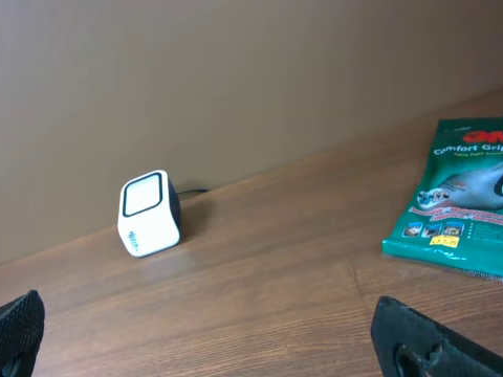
Operator: Determine how far the end effector tips are from the glove packet @ (478, 199). Roughly is fine.
Robot: 37 centimeters
Operator: Is the gripper going to be short of the scanner @ (148, 214) even after moving 20 centimeters in the direction it points? (Y/N)
Robot: Y
Operator: I need to line up with the scanner @ (148, 214). How far sideways? Roughly is fine.
Robot: 9 centimeters to the left
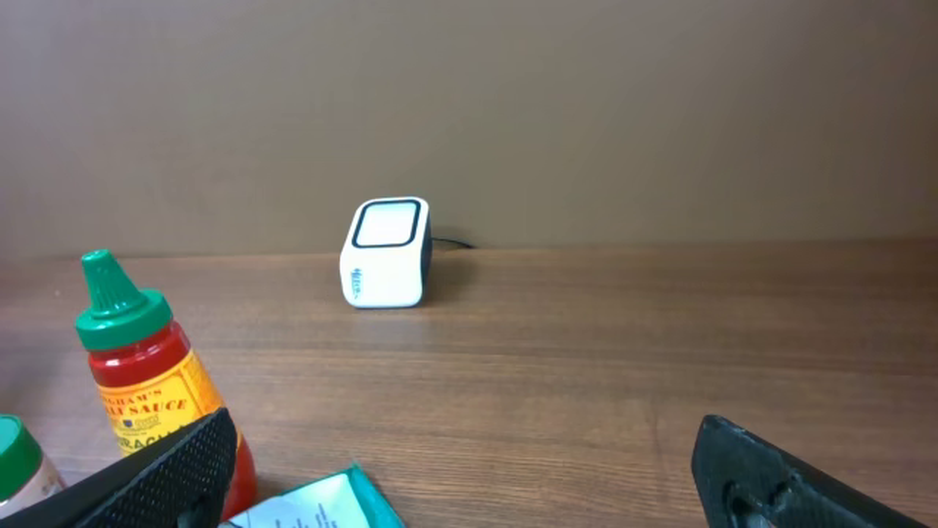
Operator: Determine how far the end effector tips are from the scanner @ (387, 253). Roughly is fine.
Robot: 42 centimeters
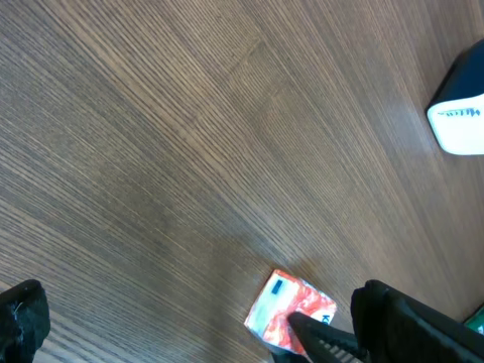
Operator: Determine how far the end effector tips are from the pack @ (277, 301). Roughly is fine.
Robot: 20 centimeters
